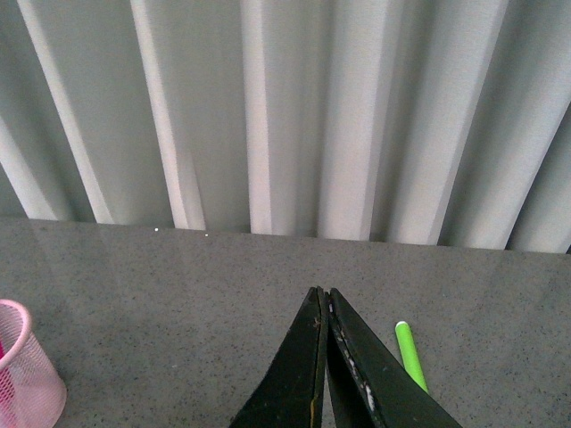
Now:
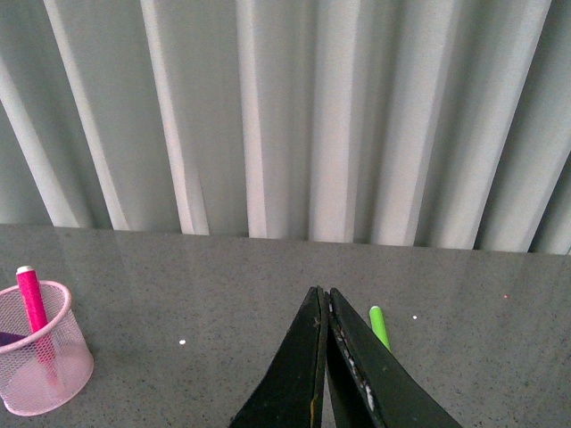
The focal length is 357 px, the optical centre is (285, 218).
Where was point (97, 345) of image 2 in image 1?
[72, 370]
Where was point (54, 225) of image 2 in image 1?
[29, 216]
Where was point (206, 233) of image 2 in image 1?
[202, 227]
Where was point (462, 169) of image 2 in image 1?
[501, 159]
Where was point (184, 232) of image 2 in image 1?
[177, 226]
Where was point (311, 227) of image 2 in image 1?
[323, 223]
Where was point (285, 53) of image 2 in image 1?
[299, 15]
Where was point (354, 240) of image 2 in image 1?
[371, 237]
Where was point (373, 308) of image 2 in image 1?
[399, 323]
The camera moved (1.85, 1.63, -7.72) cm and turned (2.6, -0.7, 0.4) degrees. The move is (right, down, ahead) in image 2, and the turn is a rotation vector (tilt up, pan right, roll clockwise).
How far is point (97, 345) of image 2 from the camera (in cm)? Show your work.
Same point in image 1: (72, 370)
Lens distortion: small
With the camera's turn undone = (72, 370) rotated by (-2.6, 0.7, -0.4) degrees = (75, 390)
Disparity in y = 390 - 345 = 45 px
Pixels from centre = 390 - 218 = 172 px
Depth = (focal length · move down - pixels from centre · move ahead) / disparity = (357 · 1.63 - 172 · (-7.72)) / 45 = (581.91 - (-1327.84)) / 45 = 1909.75 / 45 = 42.4 cm
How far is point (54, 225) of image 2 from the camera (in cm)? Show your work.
Same point in image 1: (29, 216)
Lens distortion: small
With the camera's turn undone = (29, 216) rotated by (-2.6, 0.7, -0.4) degrees = (35, 234)
Disparity in x = 35 - 54 = -19 px
Pixels from centre = 35 - 285 = -250 px
Depth = (focal length · move right - pixels from centre · move ahead) / disparity = (357 · 1.85 - (-250) · (-7.72)) / (-19) = (660.45 - 1930) / (-19) = -1269.55 / (-19) = 66.8 cm
